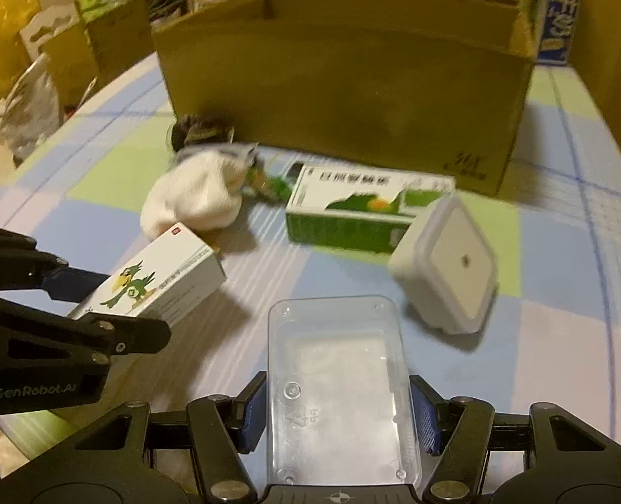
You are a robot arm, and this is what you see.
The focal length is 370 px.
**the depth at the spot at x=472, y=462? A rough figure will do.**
~6 centimeters.

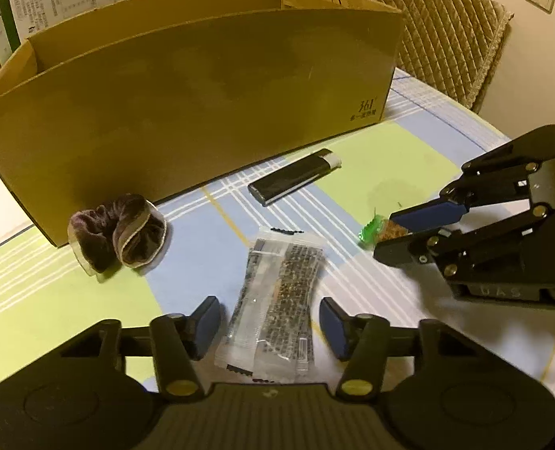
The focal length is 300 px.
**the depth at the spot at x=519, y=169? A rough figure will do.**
~13 centimeters.

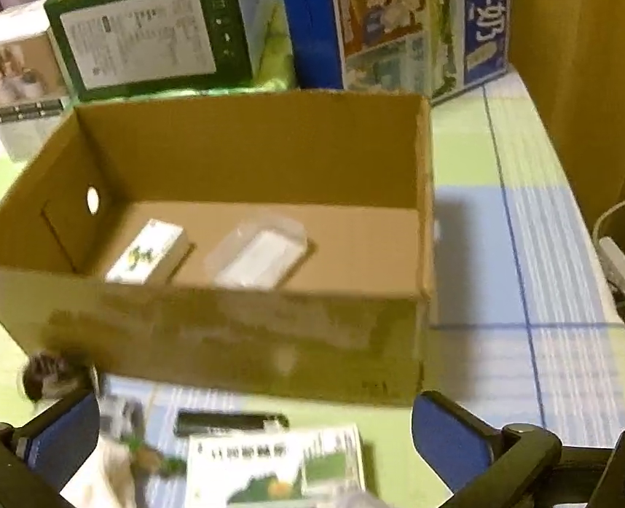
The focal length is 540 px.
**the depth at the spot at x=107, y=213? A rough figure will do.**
~55 centimeters.

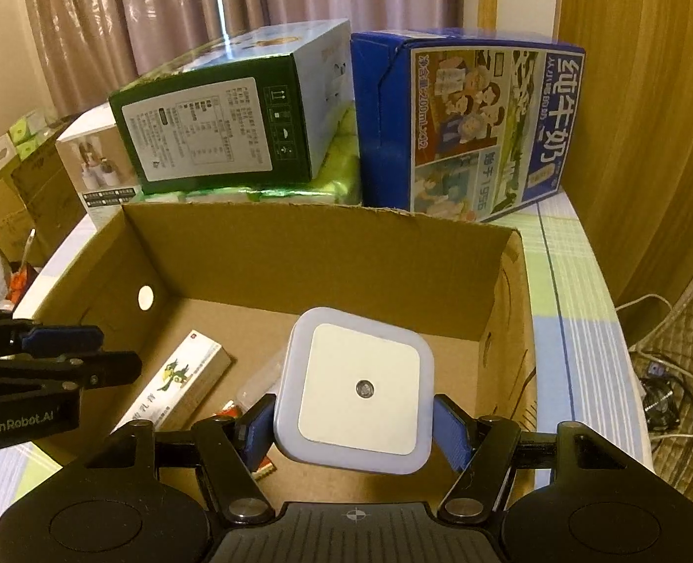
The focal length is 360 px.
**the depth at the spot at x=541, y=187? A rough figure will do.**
~44 centimeters.

